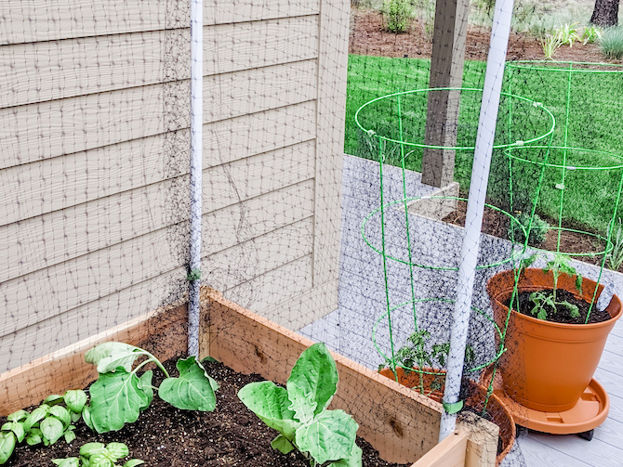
The terracotta plastic pot at <548, 343> measures 0.33 metres across.
